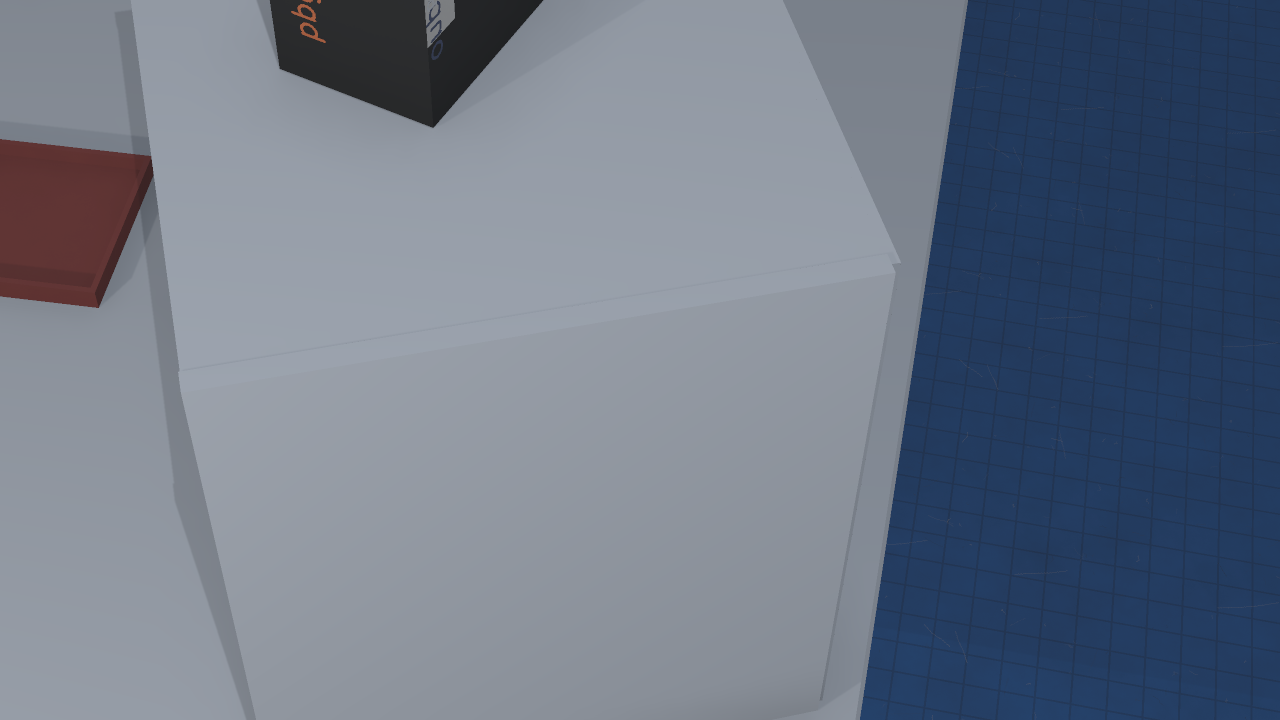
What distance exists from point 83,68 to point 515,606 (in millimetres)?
537

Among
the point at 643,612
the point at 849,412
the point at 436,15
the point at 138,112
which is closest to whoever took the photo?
the point at 436,15

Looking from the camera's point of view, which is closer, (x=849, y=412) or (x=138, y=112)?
(x=849, y=412)

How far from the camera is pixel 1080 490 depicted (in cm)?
181.5

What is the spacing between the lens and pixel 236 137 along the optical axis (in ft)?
2.355

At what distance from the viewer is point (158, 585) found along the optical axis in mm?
933

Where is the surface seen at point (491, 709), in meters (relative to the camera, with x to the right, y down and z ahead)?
(-0.061, 0.143, 0.831)

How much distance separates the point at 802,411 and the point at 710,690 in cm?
18.4

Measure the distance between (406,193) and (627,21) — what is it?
0.121m

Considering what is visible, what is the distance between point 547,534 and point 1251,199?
148.6 centimetres

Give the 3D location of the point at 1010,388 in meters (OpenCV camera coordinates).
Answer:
(0.346, 0.027, 1.890)

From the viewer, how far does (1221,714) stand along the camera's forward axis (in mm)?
1668

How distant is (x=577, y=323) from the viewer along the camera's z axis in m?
0.664

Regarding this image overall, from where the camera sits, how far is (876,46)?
3.909 ft

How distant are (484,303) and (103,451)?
0.382m

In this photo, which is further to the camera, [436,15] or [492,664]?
[492,664]

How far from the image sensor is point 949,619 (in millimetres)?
1722

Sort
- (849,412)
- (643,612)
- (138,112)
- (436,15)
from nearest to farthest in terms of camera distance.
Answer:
(436,15) → (849,412) → (643,612) → (138,112)

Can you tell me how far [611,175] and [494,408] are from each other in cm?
9.4

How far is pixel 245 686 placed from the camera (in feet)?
2.952

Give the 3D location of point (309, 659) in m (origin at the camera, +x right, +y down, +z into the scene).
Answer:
(-0.126, 0.114, 0.771)

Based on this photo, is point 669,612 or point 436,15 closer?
point 436,15

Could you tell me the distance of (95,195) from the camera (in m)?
1.091
